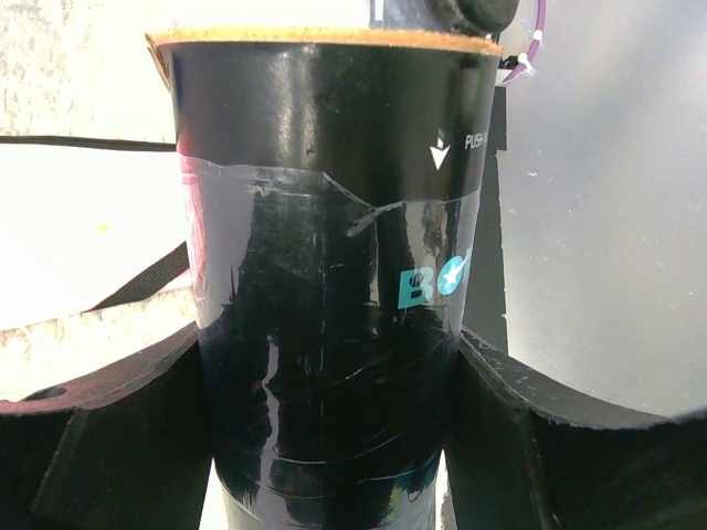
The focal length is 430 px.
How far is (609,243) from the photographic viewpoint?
0.36m

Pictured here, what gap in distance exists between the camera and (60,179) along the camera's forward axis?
352mm

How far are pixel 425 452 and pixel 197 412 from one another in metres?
0.06

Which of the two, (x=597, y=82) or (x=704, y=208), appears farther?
(x=597, y=82)

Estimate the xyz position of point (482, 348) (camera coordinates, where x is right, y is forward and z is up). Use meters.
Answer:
(0.032, 0.108, -0.020)

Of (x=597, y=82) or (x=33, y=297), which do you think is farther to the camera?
(x=597, y=82)

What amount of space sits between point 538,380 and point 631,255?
33.2 cm

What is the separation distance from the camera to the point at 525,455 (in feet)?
0.21

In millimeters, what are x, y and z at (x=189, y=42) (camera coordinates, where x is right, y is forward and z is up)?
(-25, 65, 34)

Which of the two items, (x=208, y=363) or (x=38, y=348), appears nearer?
(x=208, y=363)

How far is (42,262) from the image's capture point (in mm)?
351

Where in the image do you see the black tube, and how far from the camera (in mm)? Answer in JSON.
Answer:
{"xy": [322, 199], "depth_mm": 68}

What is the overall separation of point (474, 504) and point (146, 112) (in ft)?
1.41

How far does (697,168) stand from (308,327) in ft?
1.44

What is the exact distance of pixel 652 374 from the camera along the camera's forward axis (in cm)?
33.1

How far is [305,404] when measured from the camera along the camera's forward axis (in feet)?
0.28

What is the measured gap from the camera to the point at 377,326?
7.9 cm

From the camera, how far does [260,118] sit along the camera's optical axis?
2.53 inches
